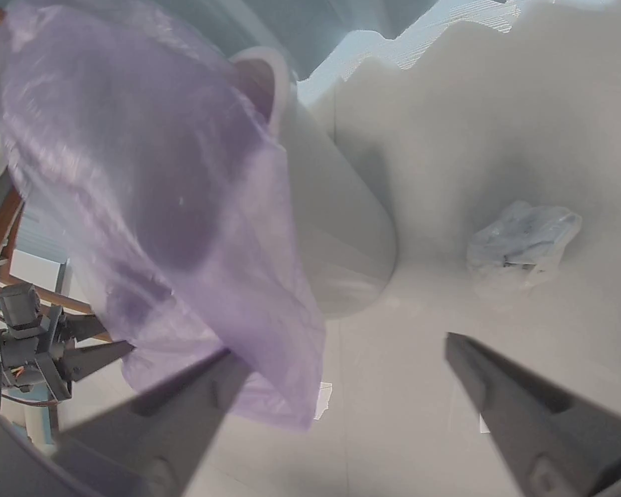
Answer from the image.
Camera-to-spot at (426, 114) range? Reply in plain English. The spot at (426, 114) lies at roughly 317 mm from the camera.
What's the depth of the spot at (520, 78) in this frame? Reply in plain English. As far as I can tell, the spot at (520, 78) is 229 mm from the camera.
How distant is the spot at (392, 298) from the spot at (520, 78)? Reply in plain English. The vector from the spot at (520, 78) to the spot at (392, 298) has a length of 344 mm.
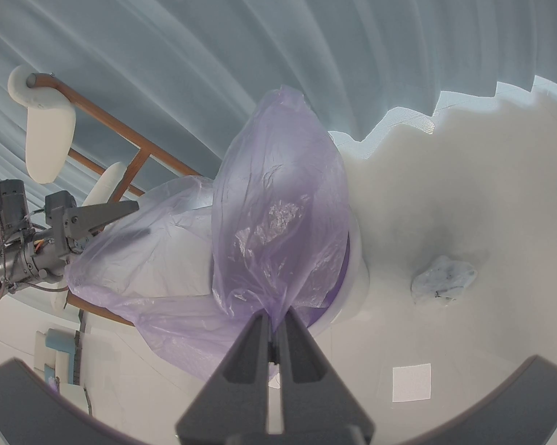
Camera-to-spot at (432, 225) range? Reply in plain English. The spot at (432, 225) lies at roughly 311 mm from the camera.
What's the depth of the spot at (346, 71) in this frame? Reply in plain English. As far as I can tell, the spot at (346, 71) is 326 mm from the camera.
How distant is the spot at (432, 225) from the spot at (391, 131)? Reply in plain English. The vector from the spot at (391, 131) to the spot at (432, 225) has a length of 312 mm.
